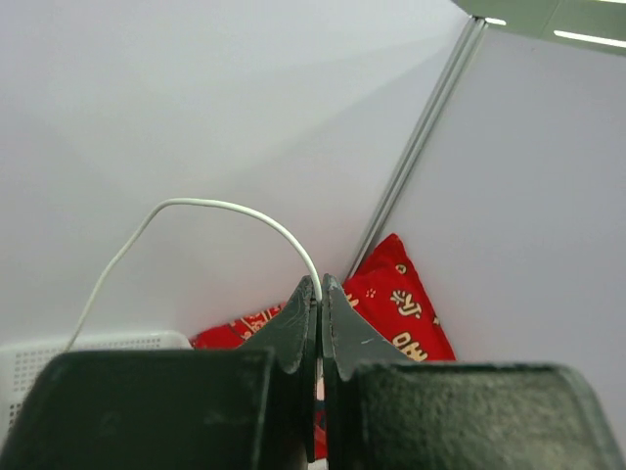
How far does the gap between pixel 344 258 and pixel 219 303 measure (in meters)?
0.35

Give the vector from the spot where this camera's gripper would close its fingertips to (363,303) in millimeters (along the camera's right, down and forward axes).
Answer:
(105, 138, 745)

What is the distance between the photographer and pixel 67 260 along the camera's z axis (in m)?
0.64

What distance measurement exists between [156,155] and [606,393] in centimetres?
85.0

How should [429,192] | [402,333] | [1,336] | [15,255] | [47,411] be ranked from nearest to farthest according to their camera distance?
[47,411] < [15,255] < [1,336] < [402,333] < [429,192]

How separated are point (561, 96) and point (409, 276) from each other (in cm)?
48.4

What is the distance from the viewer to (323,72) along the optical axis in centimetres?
70.7

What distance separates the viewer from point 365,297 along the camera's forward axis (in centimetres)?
90.3

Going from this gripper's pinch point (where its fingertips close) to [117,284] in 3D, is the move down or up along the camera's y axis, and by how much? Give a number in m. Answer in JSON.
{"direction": "down", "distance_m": 0.072}

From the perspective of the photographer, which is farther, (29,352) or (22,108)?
(29,352)

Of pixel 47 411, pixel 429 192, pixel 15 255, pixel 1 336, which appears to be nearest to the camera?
pixel 47 411

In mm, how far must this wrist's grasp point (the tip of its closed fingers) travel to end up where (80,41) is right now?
541

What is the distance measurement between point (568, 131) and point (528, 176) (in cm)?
10.3

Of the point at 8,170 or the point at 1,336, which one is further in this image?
the point at 1,336

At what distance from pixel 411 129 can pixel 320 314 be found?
881 millimetres

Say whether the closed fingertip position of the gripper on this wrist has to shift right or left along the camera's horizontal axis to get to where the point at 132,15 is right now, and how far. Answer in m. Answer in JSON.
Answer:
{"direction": "left", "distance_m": 0.251}

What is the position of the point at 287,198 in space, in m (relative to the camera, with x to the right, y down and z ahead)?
(-0.066, -0.080, 0.822)

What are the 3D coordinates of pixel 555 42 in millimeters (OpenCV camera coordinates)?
(458, -372, 729)

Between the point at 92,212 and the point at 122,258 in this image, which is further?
the point at 122,258

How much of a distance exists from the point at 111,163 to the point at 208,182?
0.17 metres

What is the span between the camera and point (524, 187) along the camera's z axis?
2.484 feet

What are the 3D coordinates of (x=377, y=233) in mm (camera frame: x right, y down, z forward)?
(158, -6, 1024)

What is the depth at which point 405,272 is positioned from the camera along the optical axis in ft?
3.06

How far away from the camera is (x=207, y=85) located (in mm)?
611

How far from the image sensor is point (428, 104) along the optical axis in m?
0.89

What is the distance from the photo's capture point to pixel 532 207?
74.4 centimetres

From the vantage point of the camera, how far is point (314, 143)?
2.566ft
